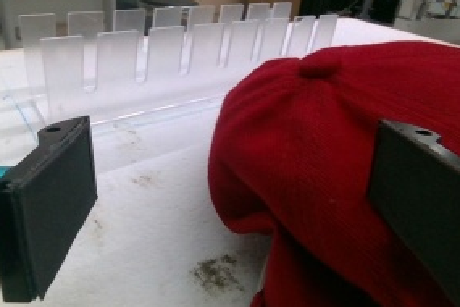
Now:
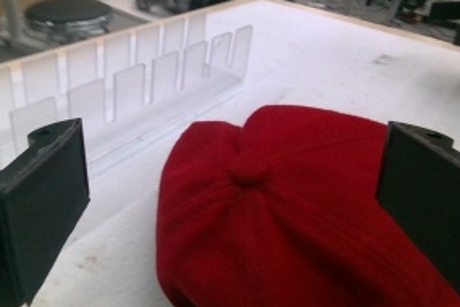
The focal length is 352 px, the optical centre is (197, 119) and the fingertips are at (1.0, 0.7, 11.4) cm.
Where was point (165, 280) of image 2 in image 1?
[215, 163]
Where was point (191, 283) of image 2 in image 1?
[241, 153]
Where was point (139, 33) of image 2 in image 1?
[224, 8]
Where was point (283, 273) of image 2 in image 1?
[344, 146]
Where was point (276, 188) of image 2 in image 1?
[346, 80]
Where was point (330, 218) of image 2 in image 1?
[405, 103]
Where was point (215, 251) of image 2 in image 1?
[272, 128]
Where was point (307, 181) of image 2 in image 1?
[382, 76]
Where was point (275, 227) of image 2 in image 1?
[340, 110]
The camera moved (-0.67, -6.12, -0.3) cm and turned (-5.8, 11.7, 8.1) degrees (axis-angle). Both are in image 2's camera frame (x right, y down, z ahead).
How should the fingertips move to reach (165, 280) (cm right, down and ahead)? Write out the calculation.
In image 1: (215, 163)
Lens distortion: small
Without the rotation = (215, 163) rotated by (5.8, -11.7, -8.1) degrees = (147, 129)
Shift in y = 129 - 280 = -151 px
Pixels from centre = 129 - 119 = 10 px
Depth = (focal length * move down - pixels from centre * move ahead) / shift = (352 * (-6.12) - 10 * (-0.3)) / (-151) = (-2154.24 - (-3)) / (-151) = -2151.24 / (-151) = 14.2 cm
Right of the camera = (x - centre x) * depth / focal length = (165 - 197) * 14.2 / 352 = -1.3 cm
Down from the camera = (y - centre y) * depth / focal length = (280 - 119) * 14.2 / 352 = 6.5 cm
Offset = (right, down, depth) - fingertips = (-1.3, 6.5, 14.2) - (1.0, 0.7, 11.4) = (-2.3, 5.8, 2.8) cm
If I closed now, would that point be between the fingertips? no
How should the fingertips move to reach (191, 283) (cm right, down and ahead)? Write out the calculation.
In image 1: (241, 153)
Lens distortion: small
Without the rotation = (241, 153) rotated by (5.8, -11.7, -8.1) degrees = (171, 116)
Shift in y = 116 - 283 = -167 px
Pixels from centre = 116 - 119 = -3 px
Depth = (focal length * move down - pixels from centre * move ahead) / shift = (352 * (-6.12) - (-3) * (-0.3)) / (-167) = (-2154.24 - 0.9) / (-167) = -2155.14 / (-167) = 12.9 cm
Right of the camera = (x - centre x) * depth / focal length = (191 - 197) * 12.9 / 352 = -0.2 cm
Down from the camera = (y - centre y) * depth / focal length = (283 - 119) * 12.9 / 352 = 6.0 cm
Offset = (right, down, depth) - fingertips = (-0.2, 6.0, 12.9) - (1.0, 0.7, 11.4) = (-1.2, 5.3, 1.5) cm
If I closed now, would that point be between the fingertips? no
